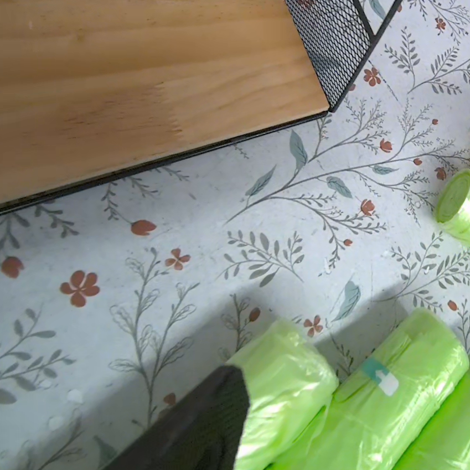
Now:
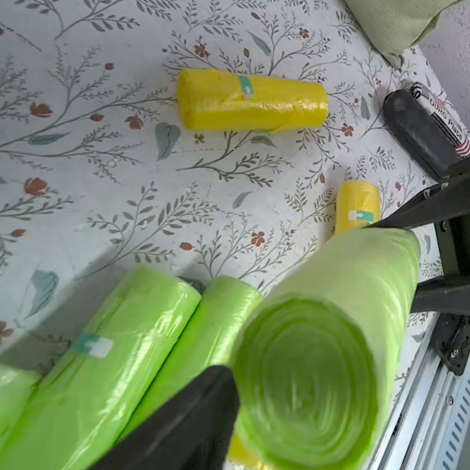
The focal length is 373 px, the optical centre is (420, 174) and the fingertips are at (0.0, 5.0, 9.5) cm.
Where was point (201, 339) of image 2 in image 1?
[460, 419]
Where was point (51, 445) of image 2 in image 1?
[334, 468]
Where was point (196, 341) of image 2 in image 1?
[455, 419]
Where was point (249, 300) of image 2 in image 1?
out of view
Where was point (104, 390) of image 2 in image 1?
[382, 432]
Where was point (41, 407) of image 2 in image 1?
[335, 420]
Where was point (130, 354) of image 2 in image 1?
[408, 404]
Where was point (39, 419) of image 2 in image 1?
[332, 433]
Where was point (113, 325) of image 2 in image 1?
[401, 364]
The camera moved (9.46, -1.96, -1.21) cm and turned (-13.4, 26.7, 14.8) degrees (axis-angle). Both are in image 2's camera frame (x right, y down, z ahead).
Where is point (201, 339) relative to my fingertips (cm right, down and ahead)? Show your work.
Match in image 1: (460, 419)
Lens distortion: small
With the camera's turn undone = (460, 419) rotated by (13.4, -26.7, -14.8) degrees = (334, 318)
Parallax in x = 334 − 201 = 133 px
Pixels from centre = 334 − 420 = -86 px
Depth = (focal length × move right − pixels from centre × move ahead) ÷ parallax = (373 × 9.46 − (-86) × (-1.21)) ÷ 133 = (3528.58 − 104.06) ÷ 133 = 3424.52 ÷ 133 = 25.7 cm
Right of the camera ≈ -15.0 cm
Down from the camera ≈ 10.7 cm
Offset = (right, down, depth) − fingertips = (-15.0, 10.7, 25.7) − (0.0, 5.0, 9.5) = (-15.0, 5.7, 16.2) cm
Between the fingers? no
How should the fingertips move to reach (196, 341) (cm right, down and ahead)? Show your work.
Match in image 1: (455, 419)
Lens distortion: small
With the camera's turn undone = (455, 419) rotated by (13.4, -26.7, -14.8) degrees = (330, 320)
Parallax in x = 330 − 196 = 134 px
Pixels from centre = 330 − 420 = -90 px
Depth = (focal length × move right − pixels from centre × move ahead) ÷ parallax = (373 × 9.46 − (-90) × (-1.21)) ÷ 134 = (3528.58 − 108.9) ÷ 134 = 3419.68 ÷ 134 = 25.5 cm
Right of the camera ≈ -15.3 cm
Down from the camera ≈ 10.7 cm
Offset = (right, down, depth) − fingertips = (-15.3, 10.7, 25.5) − (0.0, 5.0, 9.5) = (-15.3, 5.7, 16.0) cm
Between the fingers? no
